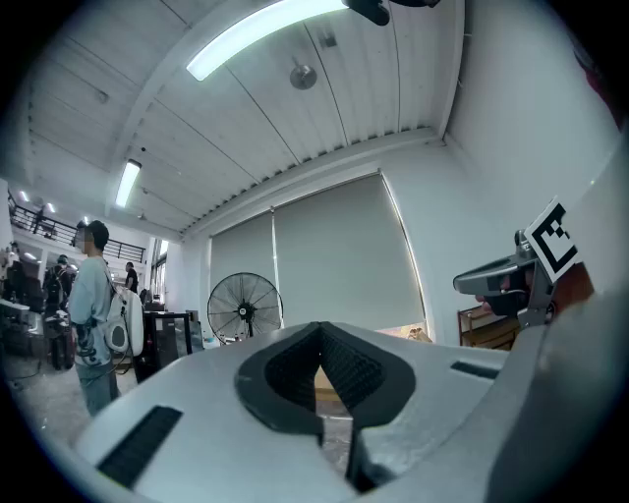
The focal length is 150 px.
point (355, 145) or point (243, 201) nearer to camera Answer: Point (355, 145).
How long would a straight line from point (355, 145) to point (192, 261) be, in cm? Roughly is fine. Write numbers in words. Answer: Three hundred eighty centimetres.
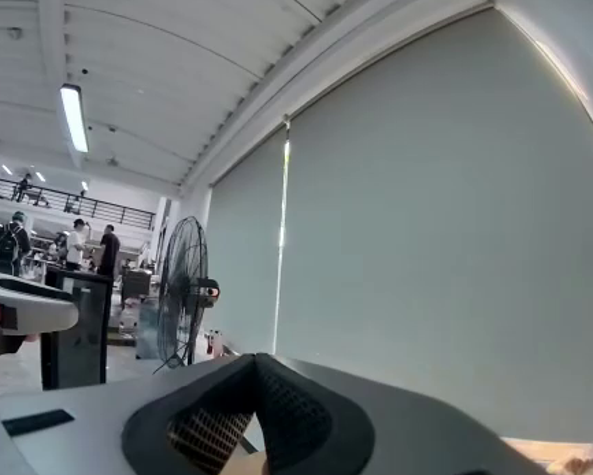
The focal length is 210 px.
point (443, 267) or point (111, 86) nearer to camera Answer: Point (443, 267).
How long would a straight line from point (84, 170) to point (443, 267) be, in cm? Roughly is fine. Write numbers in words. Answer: Four hundred fifty-three centimetres.
